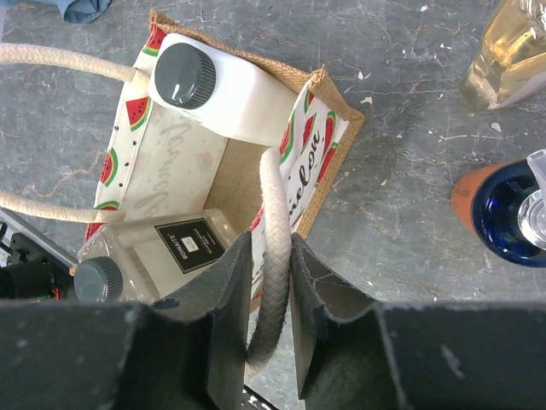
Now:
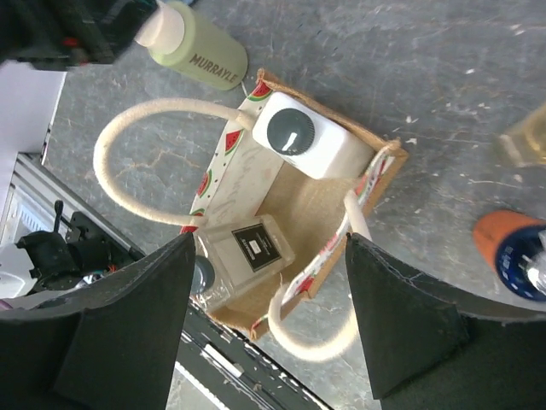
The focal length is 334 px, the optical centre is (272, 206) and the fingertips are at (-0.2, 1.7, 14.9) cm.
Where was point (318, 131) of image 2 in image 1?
[219, 71]
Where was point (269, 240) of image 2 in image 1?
[212, 236]
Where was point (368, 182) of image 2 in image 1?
[291, 131]
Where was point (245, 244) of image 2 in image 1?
[174, 241]
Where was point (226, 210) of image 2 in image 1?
[156, 205]
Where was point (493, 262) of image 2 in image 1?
[473, 228]
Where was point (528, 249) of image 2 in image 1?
[515, 196]
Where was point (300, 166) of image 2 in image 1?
[205, 123]
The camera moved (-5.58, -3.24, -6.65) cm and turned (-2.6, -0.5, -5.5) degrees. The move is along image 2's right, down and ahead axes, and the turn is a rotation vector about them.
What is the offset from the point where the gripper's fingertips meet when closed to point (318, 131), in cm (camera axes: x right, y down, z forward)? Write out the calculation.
In image 1: (219, 71)
Lens distortion: small
Corrected for the turn = (219, 71) rotated by (2.6, 0.5, 5.5) degrees = (235, 49)
Disparity in x = 235 − 318 = -83 px
Pixels from centre = 235 − 272 = -37 px
Depth = (focal length × move right − pixels from centre × move ahead) ÷ disparity = (334 × (-5.58) − (-37) × (-6.65)) ÷ (-83) = (-1863.72 − 246.05) ÷ (-83) = -2109.77 ÷ (-83) = 25.4 cm
Right of the camera = (x − centre x) × depth ÷ focal length = (318 − 272) × 25.4 ÷ 334 = 3.5 cm
Down from the camera = (y − centre y) × depth ÷ focal length = (131 − 206) × 25.4 ÷ 334 = -5.7 cm
Offset = (right, down, depth) − fingertips = (3.5, -5.7, 25.4) − (-0.2, 1.7, 14.9) = (3.7, -7.4, 10.5) cm
Between the fingers? no
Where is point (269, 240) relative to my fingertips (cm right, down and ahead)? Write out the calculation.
In image 1: (212, 236)
Lens distortion: small
Corrected for the turn = (212, 236) rotated by (2.6, 0.5, 5.5) degrees = (213, 215)
Disparity in x = 213 − 269 = -56 px
Pixels from centre = 213 − 272 = -59 px
Depth = (focal length × move right − pixels from centre × move ahead) ÷ disparity = (334 × (-5.58) − (-59) × (-6.65)) ÷ (-56) = (-1863.72 − 392.35) ÷ (-56) = -2256.07 ÷ (-56) = 40.3 cm
Right of the camera = (x − centre x) × depth ÷ focal length = (269 − 272) × 40.3 ÷ 334 = -0.4 cm
Down from the camera = (y − centre y) × depth ÷ focal length = (240 − 206) × 40.3 ÷ 334 = 4.1 cm
Offset = (right, down, depth) − fingertips = (-0.4, 4.1, 40.3) − (-0.2, 1.7, 14.9) = (-0.2, 2.4, 25.4) cm
Between the fingers? no
